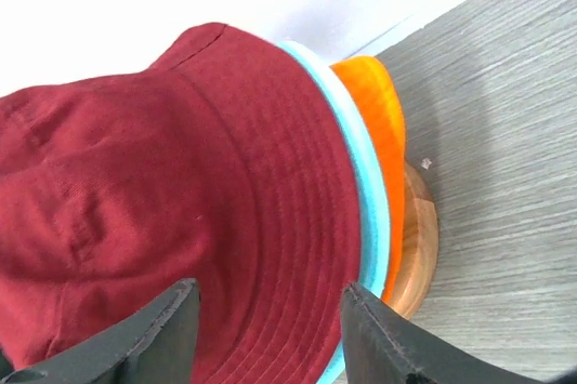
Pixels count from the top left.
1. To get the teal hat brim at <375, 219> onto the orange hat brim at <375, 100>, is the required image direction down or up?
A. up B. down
A.
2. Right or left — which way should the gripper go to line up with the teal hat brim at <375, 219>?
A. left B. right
B.
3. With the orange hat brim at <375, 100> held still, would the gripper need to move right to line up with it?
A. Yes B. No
A.
